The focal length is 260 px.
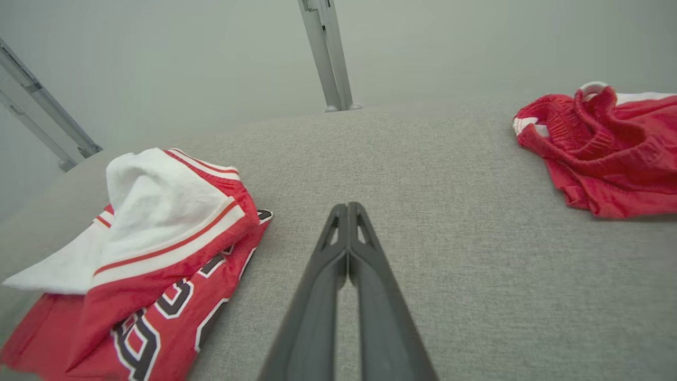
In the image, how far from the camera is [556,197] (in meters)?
0.204

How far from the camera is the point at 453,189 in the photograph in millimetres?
232

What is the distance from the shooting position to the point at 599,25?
472 millimetres

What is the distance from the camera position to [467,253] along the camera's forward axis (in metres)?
0.187

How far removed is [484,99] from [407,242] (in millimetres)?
256

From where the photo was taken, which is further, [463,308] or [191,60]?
[191,60]

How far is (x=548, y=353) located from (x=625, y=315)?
0.174 ft

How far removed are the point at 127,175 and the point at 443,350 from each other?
0.872ft

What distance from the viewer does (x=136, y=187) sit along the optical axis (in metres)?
0.207

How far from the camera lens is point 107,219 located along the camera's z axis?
0.895 feet

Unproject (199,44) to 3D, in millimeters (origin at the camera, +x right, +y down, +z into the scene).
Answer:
(-361, -380, 668)

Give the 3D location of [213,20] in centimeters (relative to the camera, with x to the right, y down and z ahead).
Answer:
(-30.2, -41.1, 62.2)

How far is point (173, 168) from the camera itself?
0.204 metres

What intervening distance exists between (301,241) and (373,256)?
6.13 inches

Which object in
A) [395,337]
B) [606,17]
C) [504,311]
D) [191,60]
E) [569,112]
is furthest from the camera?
[191,60]

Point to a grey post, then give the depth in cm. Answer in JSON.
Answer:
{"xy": [328, 53], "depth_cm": 62.8}

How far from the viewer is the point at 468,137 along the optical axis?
0.930 feet

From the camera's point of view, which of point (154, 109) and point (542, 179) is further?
point (154, 109)

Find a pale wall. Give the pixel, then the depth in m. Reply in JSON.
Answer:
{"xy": [475, 42], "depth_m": 0.540}
